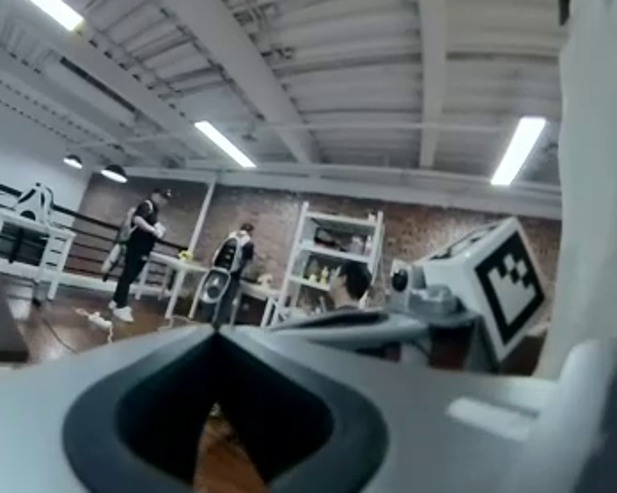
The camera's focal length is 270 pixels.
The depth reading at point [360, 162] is 14 feet.
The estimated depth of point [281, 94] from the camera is 9 feet.
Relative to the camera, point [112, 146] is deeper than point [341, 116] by 3 feet.
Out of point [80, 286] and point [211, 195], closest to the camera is point [80, 286].
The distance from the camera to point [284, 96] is 9 feet.
